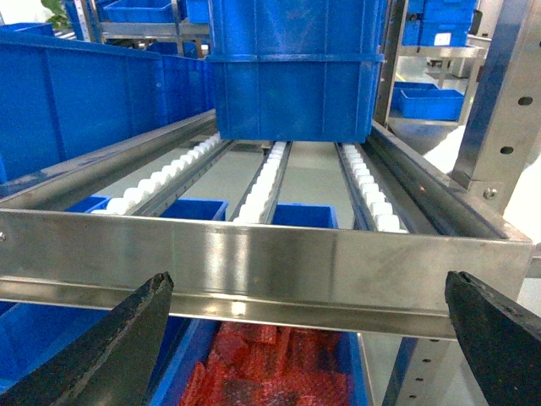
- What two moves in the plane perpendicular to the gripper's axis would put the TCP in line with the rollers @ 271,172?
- Left 22 millimetres / down 138 millimetres.
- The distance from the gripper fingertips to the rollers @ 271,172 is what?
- 420 millimetres.
